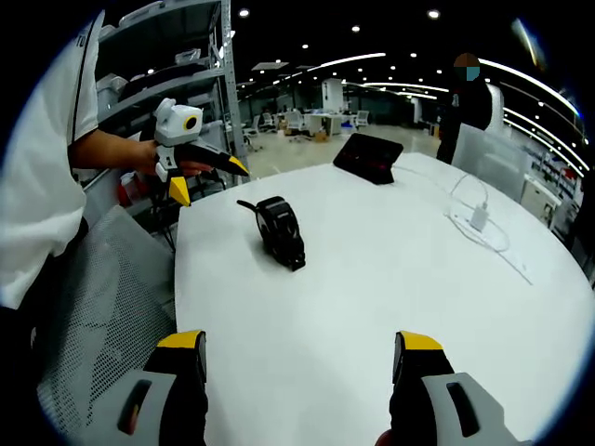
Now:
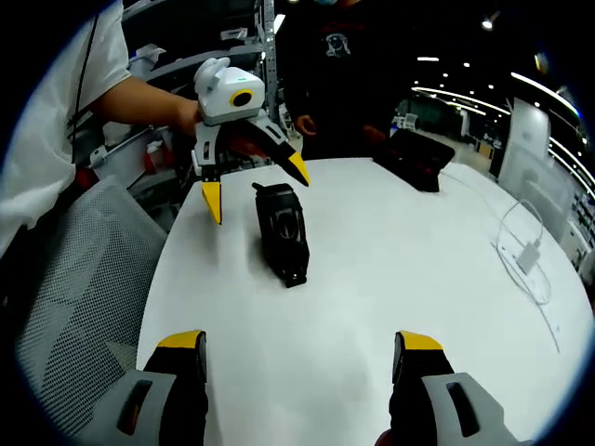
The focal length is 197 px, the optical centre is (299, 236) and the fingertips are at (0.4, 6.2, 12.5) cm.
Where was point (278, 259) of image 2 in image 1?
[283, 250]
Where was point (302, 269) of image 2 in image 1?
[301, 255]
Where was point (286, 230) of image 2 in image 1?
[288, 228]
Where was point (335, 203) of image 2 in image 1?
[309, 206]
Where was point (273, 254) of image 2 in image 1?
[280, 247]
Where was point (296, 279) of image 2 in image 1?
[298, 263]
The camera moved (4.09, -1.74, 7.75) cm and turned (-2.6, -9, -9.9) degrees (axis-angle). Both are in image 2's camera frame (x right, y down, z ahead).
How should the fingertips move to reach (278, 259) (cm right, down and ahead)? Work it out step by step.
Same point in image 1: (283, 250)
Lens distortion: small
Without the rotation = (283, 250) rotated by (2.6, 9, 9.9) degrees = (312, 241)
Disparity in x = 312 - 278 = 34 px
Pixels from centre = 312 - 299 = 13 px
Depth = (focal length × move right - pixels from centre × move ahead) / disparity = (197 × 4.09 - 13 × 7.75) / 34 = (805.73 - 100.75) / 34 = 704.98 / 34 = 20.7 cm
Right of the camera = (x - centre x) × depth / focal length = (278 - 299) × 20.7 / 197 = -2.2 cm
Down from the camera = (y - centre y) × depth / focal length = (259 - 236) × 20.7 / 197 = 2.4 cm
Offset = (right, down, depth) - fingertips = (-2.2, 2.4, 20.7) - (0.4, 6.2, 12.5) = (-2.6, -3.8, 8.2) cm
Would closing now pinch that exact spot? no
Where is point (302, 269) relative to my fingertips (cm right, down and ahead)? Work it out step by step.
Same point in image 1: (301, 255)
Lens distortion: small
Without the rotation = (301, 255) rotated by (2.6, 9, 9.9) degrees = (329, 249)
Disparity in x = 329 - 302 = 27 px
Pixels from centre = 329 - 299 = 30 px
Depth = (focal length × move right - pixels from centre × move ahead) / disparity = (197 × 4.09 - 30 × 7.75) / 27 = (805.73 - 232.5) / 27 = 573.23 / 27 = 21.2 cm
Right of the camera = (x - centre x) × depth / focal length = (302 - 299) × 21.2 / 197 = 0.3 cm
Down from the camera = (y - centre y) × depth / focal length = (269 - 236) × 21.2 / 197 = 3.6 cm
Offset = (right, down, depth) - fingertips = (0.3, 3.6, 21.2) - (0.4, 6.2, 12.5) = (-0.1, -2.6, 8.7) cm
Would closing now pinch that exact spot? no
